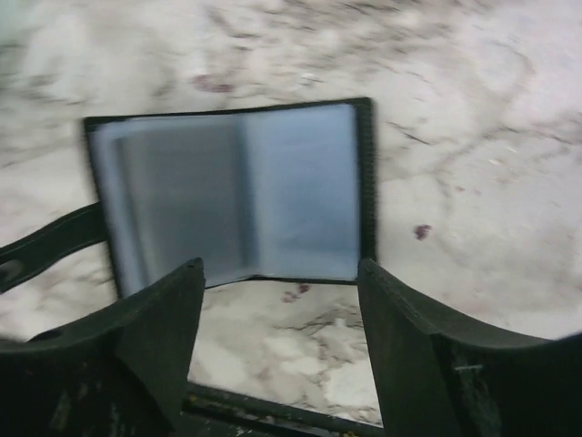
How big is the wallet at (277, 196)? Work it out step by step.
True span ~ 14.3 cm
Endpoints: (100, 209), (375, 189)
Span in pixels = sqrt((375 - 100)**2 + (209 - 189)**2) = 276 px
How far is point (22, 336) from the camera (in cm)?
28.9
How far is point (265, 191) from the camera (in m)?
0.213
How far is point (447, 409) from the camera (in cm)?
6.4
